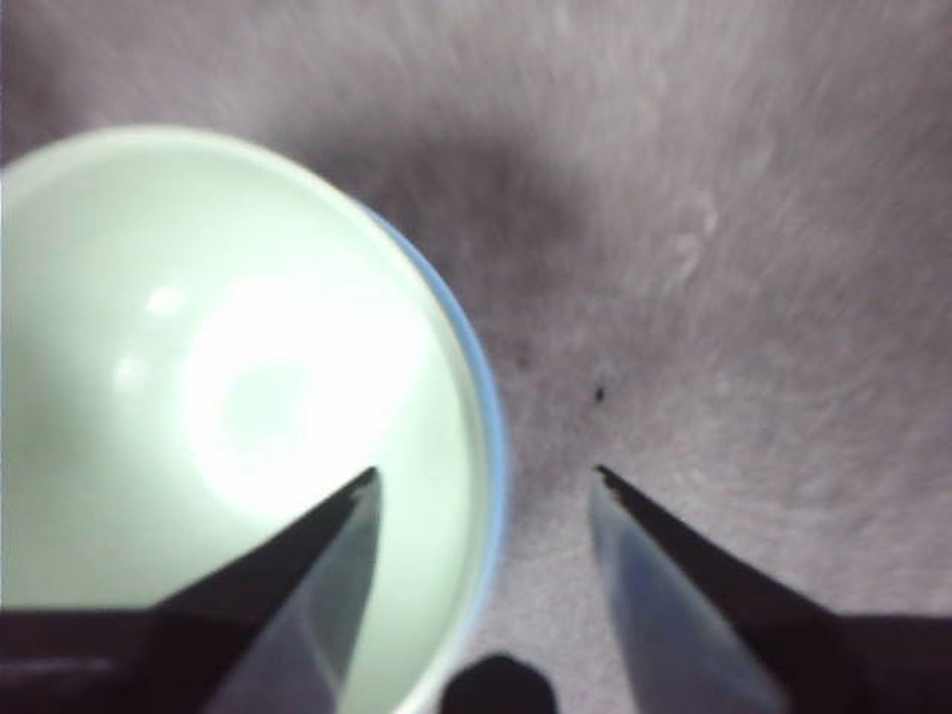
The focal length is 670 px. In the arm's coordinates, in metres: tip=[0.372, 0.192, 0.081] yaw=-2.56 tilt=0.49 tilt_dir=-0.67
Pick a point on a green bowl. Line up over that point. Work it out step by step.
Green bowl: at (222, 402)
Spot straight below the gripper: (498, 477)
Offset right in the image ≈ -0.091 m
Offset up in the image ≈ 0.017 m
Image right, in the arm's axes = (cos(yaw), sin(yaw)) = (cos(-2.56), sin(-2.56)) = (-0.836, -0.549)
Image up, in the arm's axes = (-sin(yaw), cos(yaw)) = (0.549, -0.836)
Move = offset right × image right + offset up × image up = -0.091 × (-0.836, -0.549) + 0.017 × (0.549, -0.836) = (0.085, 0.036) m
Goal = tip + move = (0.372, 0.192) + (0.085, 0.036) = (0.457, 0.228) m
Distance to move = √(0.085² + 0.036²) = 0.092 m
Lined up already (within 0.02 m)? 0.092 ≥ 0.02, so no
